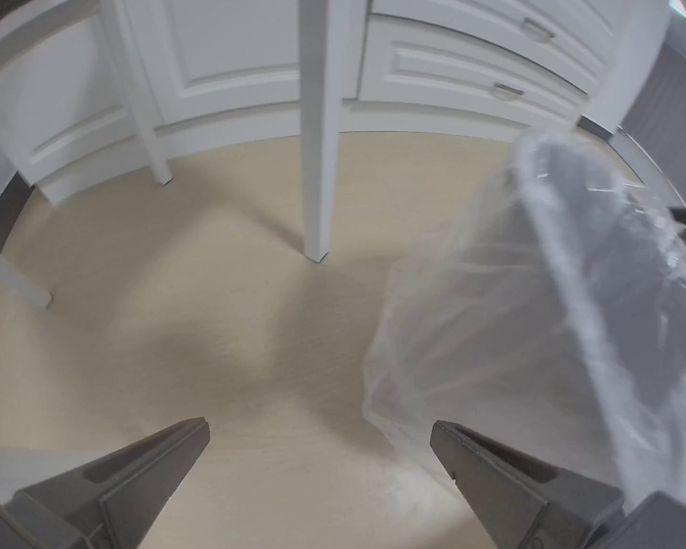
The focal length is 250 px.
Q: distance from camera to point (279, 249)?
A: 34.5 cm
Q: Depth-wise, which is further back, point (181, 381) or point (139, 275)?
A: point (139, 275)
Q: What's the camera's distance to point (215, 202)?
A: 38.8 cm
